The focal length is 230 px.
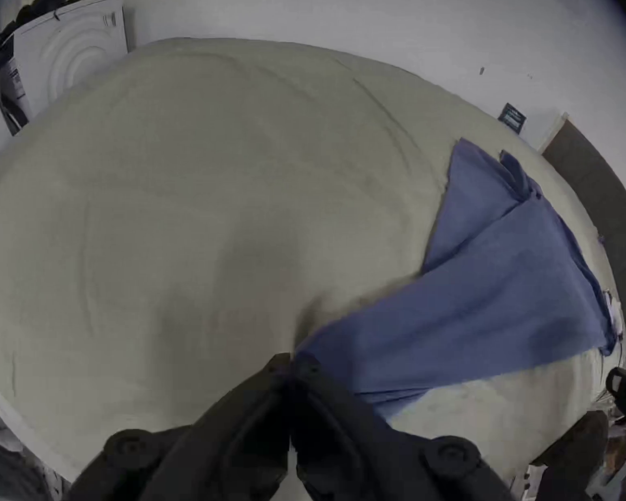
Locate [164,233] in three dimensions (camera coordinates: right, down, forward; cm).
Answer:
(-10.3, -1.3, 13.7)

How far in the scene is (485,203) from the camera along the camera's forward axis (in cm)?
23.3

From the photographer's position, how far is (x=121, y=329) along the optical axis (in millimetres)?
100

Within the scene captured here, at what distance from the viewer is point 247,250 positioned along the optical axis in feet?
0.465

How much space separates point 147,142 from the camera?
0.594 feet

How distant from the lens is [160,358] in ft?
0.326

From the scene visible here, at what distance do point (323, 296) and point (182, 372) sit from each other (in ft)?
0.304

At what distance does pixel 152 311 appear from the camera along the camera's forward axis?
111 millimetres

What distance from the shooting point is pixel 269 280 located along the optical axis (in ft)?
0.440

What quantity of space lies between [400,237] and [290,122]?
0.556 ft

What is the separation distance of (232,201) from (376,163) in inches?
5.65

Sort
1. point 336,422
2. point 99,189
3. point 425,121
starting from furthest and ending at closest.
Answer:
point 425,121 → point 99,189 → point 336,422

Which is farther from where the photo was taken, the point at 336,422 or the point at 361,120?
the point at 361,120

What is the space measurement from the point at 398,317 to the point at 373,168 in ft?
0.460

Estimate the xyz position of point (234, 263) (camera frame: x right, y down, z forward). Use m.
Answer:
(-0.048, 0.008, 0.136)

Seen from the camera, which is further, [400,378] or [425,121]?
[425,121]

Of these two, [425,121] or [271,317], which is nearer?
[271,317]

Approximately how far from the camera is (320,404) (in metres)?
0.068

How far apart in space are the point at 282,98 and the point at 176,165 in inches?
6.98

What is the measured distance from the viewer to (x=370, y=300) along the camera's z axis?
0.142m

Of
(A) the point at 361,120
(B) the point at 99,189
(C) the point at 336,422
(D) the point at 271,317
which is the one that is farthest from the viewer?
(A) the point at 361,120

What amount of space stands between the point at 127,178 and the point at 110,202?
0.029 metres

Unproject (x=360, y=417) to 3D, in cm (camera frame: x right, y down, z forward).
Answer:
(1.6, 5.3, 6.0)
